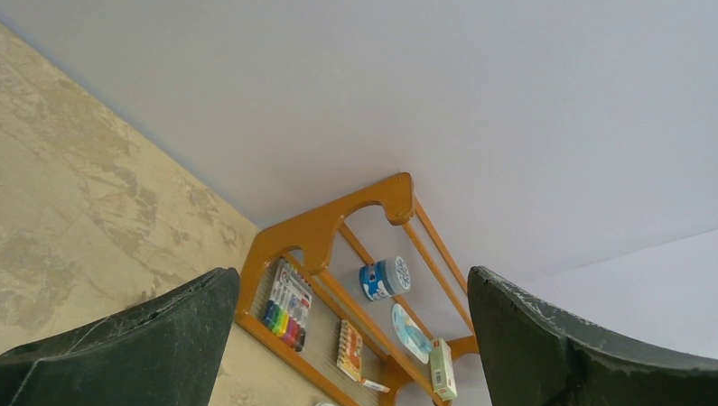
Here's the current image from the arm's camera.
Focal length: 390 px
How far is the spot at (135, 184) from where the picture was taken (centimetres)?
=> 52.7 centimetres
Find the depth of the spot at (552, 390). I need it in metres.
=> 0.078 metres
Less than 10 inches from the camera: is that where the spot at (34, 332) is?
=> no
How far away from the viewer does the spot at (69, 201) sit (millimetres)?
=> 445 millimetres
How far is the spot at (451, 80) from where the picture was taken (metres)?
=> 0.499 metres
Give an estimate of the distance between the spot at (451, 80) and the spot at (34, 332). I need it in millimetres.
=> 526 millimetres
